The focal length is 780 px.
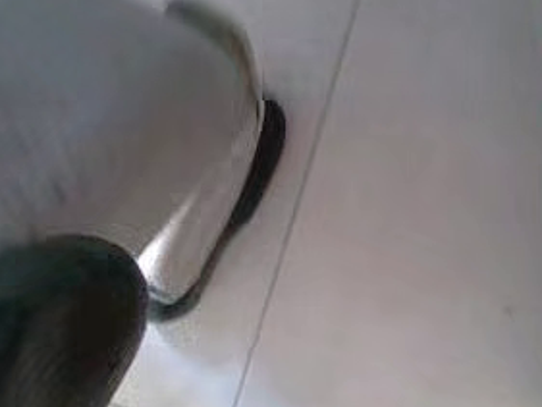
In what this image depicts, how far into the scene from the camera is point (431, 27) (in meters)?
0.585

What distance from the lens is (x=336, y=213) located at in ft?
2.042

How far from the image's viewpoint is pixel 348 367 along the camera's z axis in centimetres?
63.5

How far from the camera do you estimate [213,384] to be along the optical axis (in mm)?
657

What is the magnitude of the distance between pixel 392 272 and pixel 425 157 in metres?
0.096

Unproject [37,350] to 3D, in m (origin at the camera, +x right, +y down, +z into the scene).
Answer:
(-0.022, 0.014, 0.076)

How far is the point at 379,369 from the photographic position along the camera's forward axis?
630 millimetres

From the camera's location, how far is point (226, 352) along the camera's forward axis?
25.72 inches

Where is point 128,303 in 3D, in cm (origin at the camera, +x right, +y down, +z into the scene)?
(-1.8, 1.3, 10.3)

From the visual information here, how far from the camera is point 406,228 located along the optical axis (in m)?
0.612

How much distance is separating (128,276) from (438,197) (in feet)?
1.718

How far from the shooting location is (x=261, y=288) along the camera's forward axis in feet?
2.108

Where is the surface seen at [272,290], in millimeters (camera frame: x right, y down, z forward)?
(3, 71, 641)

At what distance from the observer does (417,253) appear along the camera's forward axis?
61.3cm
